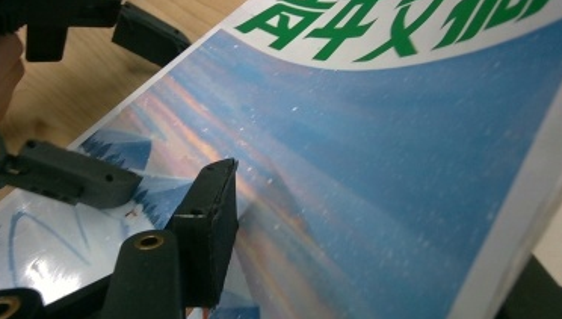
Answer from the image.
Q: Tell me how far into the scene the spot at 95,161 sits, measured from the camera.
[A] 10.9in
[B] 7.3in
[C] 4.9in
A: [C] 4.9in
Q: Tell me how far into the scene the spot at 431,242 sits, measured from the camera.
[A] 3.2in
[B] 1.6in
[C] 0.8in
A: [A] 3.2in
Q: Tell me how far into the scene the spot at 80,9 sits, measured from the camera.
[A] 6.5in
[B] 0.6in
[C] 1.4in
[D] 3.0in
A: [A] 6.5in
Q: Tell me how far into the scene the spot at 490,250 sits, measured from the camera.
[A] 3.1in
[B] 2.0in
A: [A] 3.1in
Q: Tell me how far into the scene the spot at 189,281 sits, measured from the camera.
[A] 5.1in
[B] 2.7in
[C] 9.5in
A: [B] 2.7in
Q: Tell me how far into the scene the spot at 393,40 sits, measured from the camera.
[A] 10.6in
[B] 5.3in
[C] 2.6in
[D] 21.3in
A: [B] 5.3in
